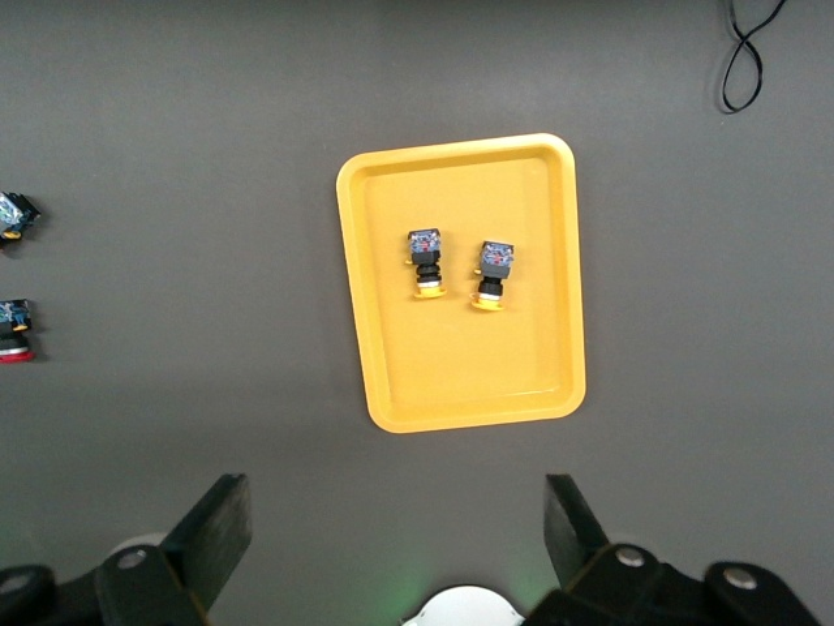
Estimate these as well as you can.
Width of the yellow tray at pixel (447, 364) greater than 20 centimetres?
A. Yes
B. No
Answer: A.
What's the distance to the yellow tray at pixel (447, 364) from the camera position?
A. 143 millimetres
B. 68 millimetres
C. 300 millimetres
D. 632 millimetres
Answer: D.
